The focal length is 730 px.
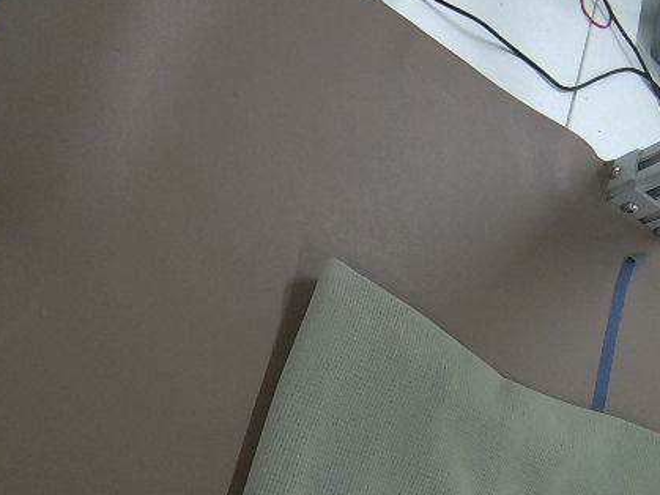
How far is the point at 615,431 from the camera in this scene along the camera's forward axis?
17.53 inches

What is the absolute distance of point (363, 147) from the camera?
41.8 centimetres

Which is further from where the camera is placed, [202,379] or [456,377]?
[456,377]

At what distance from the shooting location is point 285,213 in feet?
1.248

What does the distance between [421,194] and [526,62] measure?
310 millimetres

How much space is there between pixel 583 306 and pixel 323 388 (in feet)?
0.644

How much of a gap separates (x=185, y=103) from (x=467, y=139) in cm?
17.9

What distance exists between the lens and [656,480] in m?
0.450

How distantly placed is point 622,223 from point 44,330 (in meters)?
0.379

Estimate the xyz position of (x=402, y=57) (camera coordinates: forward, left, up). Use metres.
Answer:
(0.452, -0.043, 0.114)

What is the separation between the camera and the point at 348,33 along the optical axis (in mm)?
437

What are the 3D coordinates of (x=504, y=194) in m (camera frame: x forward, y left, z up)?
(0.460, -0.108, 0.032)

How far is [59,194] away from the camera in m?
0.326

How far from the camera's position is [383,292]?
39.5 centimetres

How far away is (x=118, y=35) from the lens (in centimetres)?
36.4

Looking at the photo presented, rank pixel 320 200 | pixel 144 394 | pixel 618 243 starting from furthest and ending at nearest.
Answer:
pixel 618 243, pixel 320 200, pixel 144 394

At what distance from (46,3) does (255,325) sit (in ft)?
0.596

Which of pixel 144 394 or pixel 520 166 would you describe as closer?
pixel 144 394

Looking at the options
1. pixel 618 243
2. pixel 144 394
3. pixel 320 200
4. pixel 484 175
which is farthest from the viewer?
pixel 618 243

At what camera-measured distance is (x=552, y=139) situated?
1.620 feet

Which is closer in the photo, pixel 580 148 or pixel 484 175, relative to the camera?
pixel 484 175

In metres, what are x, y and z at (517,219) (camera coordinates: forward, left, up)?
(0.458, -0.116, 0.017)

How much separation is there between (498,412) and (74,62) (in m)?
0.285
